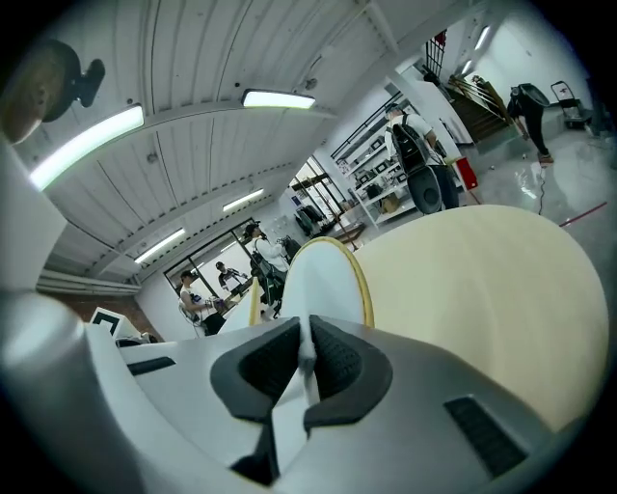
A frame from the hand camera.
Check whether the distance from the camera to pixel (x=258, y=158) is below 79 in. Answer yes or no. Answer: No.
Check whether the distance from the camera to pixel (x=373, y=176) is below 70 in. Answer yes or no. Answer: No.
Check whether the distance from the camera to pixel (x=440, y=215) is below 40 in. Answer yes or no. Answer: Yes.
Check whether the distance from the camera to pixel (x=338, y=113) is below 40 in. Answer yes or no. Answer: No.
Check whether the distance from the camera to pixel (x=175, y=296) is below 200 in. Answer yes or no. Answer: Yes.
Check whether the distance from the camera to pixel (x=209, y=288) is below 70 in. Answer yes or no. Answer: No.
